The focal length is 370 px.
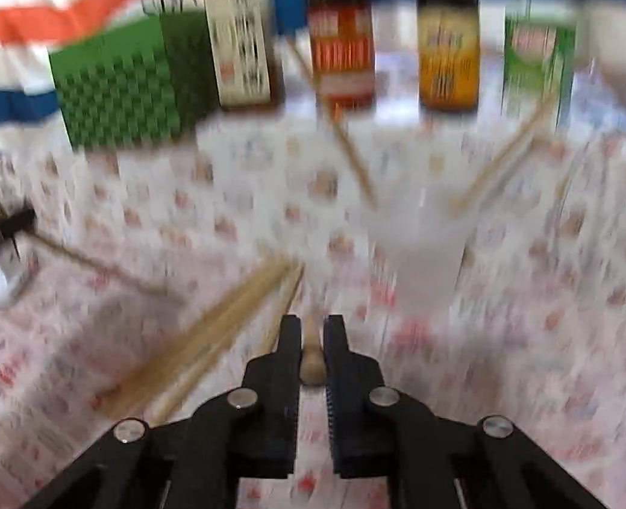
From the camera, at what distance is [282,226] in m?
0.391

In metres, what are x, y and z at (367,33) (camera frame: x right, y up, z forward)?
(0.051, 0.205, 0.296)

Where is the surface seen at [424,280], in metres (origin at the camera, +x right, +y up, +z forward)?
(0.087, -0.021, 0.279)

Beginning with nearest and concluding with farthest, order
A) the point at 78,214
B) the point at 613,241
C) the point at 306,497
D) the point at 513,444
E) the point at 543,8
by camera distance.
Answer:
the point at 513,444, the point at 306,497, the point at 543,8, the point at 613,241, the point at 78,214

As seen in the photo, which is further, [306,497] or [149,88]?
[149,88]

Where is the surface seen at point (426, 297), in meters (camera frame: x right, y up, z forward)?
(0.093, -0.036, 0.290)

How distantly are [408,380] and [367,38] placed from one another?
0.979 ft

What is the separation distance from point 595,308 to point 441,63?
1.075 ft

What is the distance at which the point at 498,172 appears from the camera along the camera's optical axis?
0.300m

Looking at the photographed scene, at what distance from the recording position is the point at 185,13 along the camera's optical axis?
0.953ft

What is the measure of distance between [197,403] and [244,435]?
20.1cm

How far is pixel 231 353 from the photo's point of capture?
29.0cm

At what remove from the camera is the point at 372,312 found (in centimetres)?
32.2

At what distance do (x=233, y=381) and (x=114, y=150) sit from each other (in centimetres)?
30.1

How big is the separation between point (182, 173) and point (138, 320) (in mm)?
164

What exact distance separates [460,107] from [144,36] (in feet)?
0.984

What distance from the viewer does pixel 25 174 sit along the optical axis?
0.442m

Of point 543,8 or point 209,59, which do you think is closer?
point 543,8

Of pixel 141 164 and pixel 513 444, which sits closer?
pixel 513 444

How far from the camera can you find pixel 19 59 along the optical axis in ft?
1.094

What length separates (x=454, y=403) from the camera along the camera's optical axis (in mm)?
231

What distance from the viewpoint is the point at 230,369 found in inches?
10.88

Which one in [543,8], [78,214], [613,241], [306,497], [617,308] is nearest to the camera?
[306,497]
